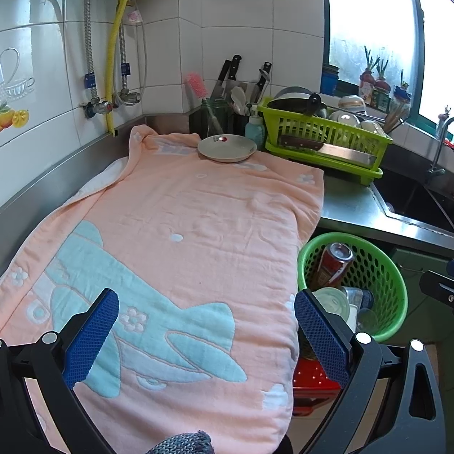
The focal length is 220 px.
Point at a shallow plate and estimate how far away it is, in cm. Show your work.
Location: (226, 147)
Edge pixels: (197, 148), (256, 148)
Apparent size = 256 - 197 = 59 px
Actual size ≈ 18.2 cm
Distance from the camera = focal length × actual size / apparent size = 220 × 18.2 / 59 = 67.9 cm
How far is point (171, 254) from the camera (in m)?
0.368
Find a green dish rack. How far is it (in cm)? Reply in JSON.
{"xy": [296, 124], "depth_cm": 53.1}
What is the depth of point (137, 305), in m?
0.294
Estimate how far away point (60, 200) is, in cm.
43.2
